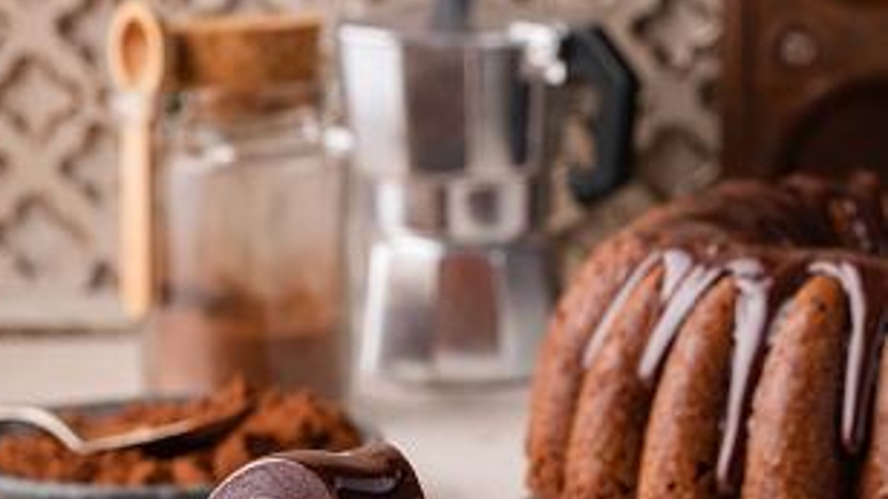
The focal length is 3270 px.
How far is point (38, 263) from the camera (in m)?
1.345
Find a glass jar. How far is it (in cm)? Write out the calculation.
Position in the image: (249, 243)
Edge pixels: (243, 93), (255, 379)
Apparent size = √((255 - 243)² + (379 - 93)²) = 286 px
True size ≈ 9.9 cm
Depth = focal length × true size / apparent size = 3270 × 9.9 / 286 = 113.2 cm
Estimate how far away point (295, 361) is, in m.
1.123
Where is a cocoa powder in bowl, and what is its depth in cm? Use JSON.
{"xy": [185, 465], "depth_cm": 97.4}
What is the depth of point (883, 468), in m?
0.858
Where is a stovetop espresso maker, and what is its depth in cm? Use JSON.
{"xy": [465, 171], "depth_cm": 119.5}
